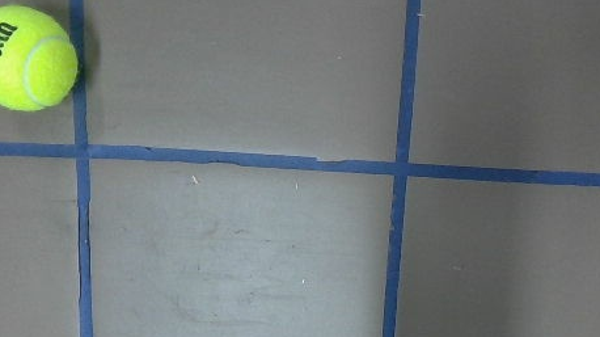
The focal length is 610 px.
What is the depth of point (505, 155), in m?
0.452
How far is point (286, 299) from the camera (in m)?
0.476
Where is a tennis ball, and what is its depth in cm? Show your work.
Location: (21, 58)
Opposite edges: (20, 5), (20, 110)
Apparent span = 110 − 5 = 105 px
Actual span ≈ 6.6 cm
Distance from the camera = focal length × actual span ÷ apparent span = 610 × 6.6 ÷ 105 = 38.3 cm
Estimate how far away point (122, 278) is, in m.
0.474
